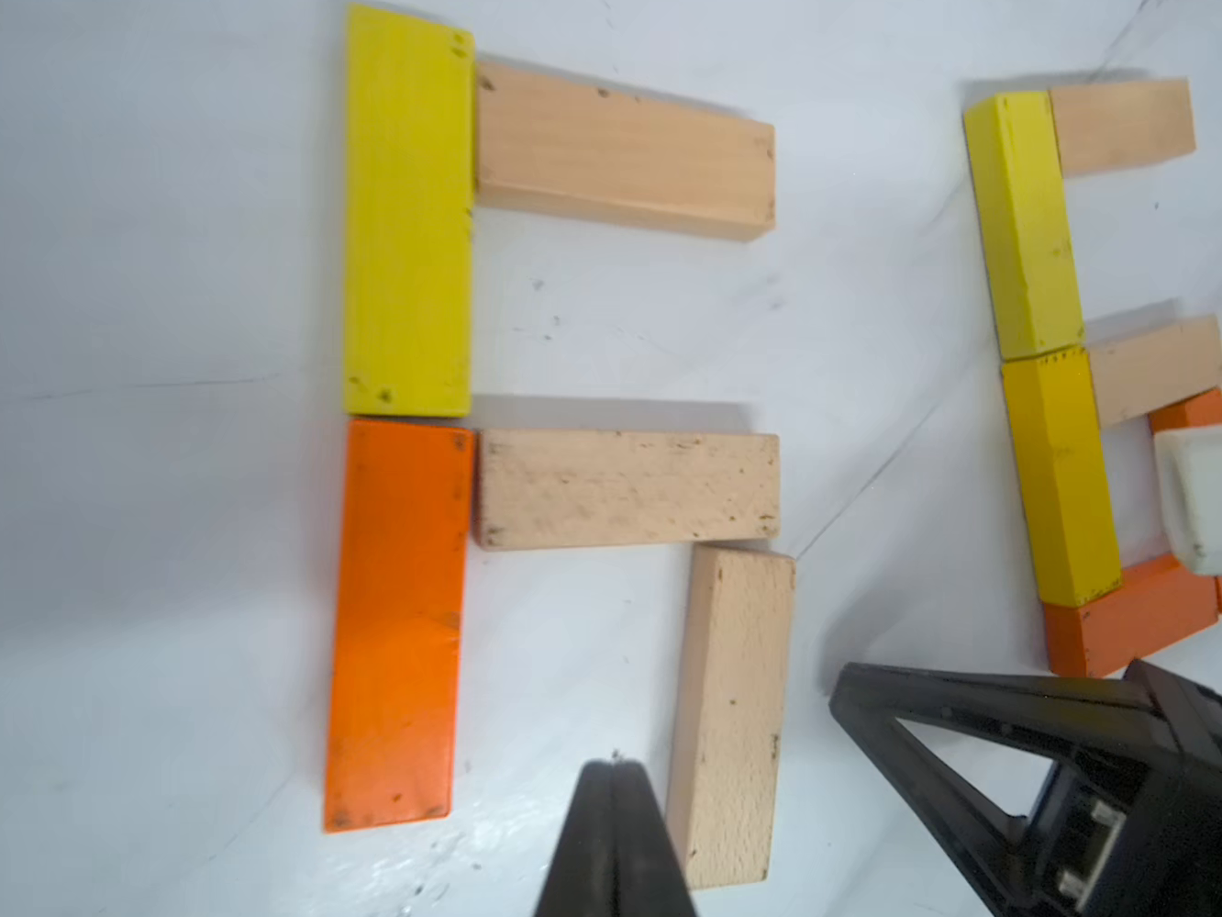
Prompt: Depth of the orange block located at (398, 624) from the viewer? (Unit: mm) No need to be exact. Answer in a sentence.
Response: The orange block located at (398, 624) is at a depth of 146 mm.

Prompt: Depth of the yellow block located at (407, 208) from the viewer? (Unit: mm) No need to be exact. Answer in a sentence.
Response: The yellow block located at (407, 208) is at a depth of 145 mm.

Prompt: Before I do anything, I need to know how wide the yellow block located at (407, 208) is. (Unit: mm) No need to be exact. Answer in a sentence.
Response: Edge to edge, the yellow block located at (407, 208) spans 28 mm.

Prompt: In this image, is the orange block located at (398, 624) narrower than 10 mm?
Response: No.

